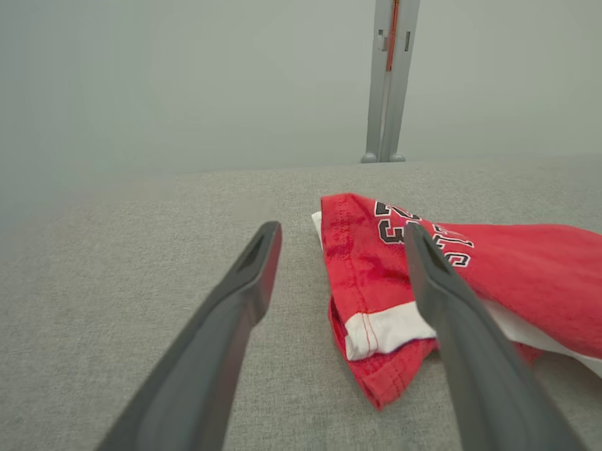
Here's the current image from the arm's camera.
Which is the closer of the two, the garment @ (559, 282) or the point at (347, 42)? the garment @ (559, 282)
